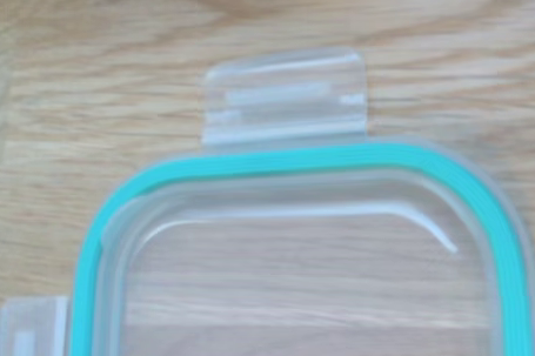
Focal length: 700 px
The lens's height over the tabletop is 18.4 cm.
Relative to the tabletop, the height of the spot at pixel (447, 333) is 0.0 cm.
